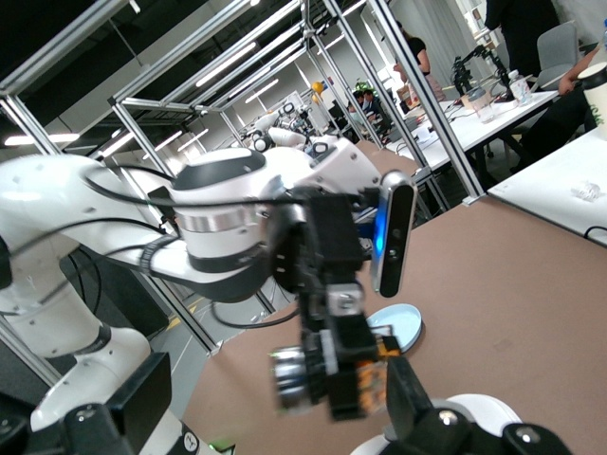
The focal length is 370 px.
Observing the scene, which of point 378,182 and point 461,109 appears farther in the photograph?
point 461,109

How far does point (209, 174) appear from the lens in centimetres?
34.2

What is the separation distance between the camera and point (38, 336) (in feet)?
1.85

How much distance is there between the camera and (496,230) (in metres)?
1.02

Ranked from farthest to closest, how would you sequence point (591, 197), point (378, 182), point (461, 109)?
point (461, 109) → point (591, 197) → point (378, 182)

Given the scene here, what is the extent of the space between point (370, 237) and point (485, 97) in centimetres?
205.1

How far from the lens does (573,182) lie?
39.21 inches

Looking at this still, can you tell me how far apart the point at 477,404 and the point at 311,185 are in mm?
348

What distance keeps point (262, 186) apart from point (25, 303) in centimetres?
44.0

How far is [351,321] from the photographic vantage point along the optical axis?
280 mm

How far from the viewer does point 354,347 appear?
26.4 centimetres

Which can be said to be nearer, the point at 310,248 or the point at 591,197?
the point at 310,248

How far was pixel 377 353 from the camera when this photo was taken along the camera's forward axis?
0.27 meters

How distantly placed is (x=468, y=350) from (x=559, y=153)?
84.0cm

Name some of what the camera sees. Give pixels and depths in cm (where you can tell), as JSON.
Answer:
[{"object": "blue light", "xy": [380, 235], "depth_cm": 33.7}, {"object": "brown table", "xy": [492, 284], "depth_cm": 84.1}, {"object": "orange switch", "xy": [371, 378], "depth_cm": 27.2}, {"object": "pale blue plate", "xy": [398, 325]}]

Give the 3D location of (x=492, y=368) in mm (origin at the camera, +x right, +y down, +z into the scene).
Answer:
(336, 251, 654)

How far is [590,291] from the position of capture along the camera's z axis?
67.2cm

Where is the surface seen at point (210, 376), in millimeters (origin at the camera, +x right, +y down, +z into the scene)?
(-340, 525, 1297)
